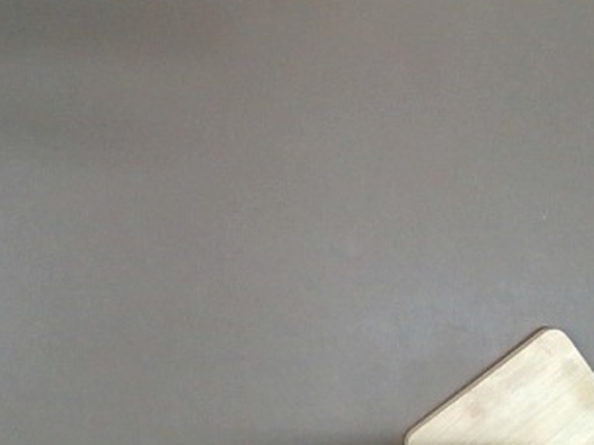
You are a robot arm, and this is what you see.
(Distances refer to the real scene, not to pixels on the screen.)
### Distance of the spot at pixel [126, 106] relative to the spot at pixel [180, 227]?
0.11 m

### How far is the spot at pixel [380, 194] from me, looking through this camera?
0.63 m

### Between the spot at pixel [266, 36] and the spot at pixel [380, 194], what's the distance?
0.16 m

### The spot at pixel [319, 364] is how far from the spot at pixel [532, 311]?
0.18 m

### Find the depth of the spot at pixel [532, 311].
0.64 m

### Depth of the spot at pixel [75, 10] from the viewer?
0.62 m

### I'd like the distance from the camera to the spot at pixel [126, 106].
0.62 m

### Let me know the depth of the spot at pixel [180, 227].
0.62 m

